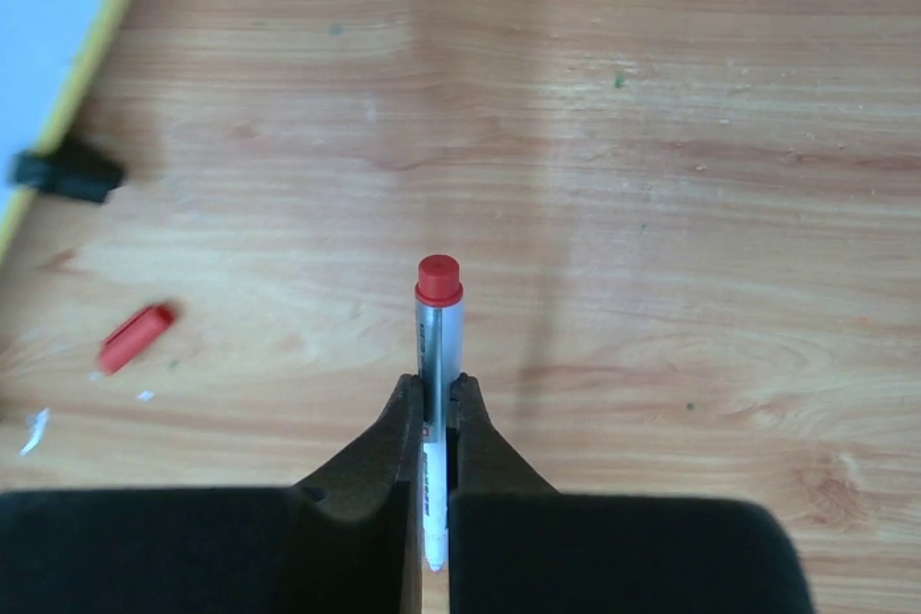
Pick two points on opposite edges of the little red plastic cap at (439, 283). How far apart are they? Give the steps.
True size ≈ 1.1 cm
Endpoints: (439, 255), (439, 307)
Size in pixels = 307 − 255 = 52 px
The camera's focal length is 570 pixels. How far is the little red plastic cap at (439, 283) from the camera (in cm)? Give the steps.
Depth = focal length × true size ÷ size in pixels = 570 × 1.1 ÷ 52 = 12.1 cm
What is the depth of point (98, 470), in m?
0.29
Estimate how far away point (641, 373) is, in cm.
24.1
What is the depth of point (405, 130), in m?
0.22
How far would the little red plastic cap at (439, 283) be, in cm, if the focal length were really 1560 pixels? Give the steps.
Depth = focal length × true size ÷ size in pixels = 1560 × 1.1 ÷ 52 = 33.0 cm
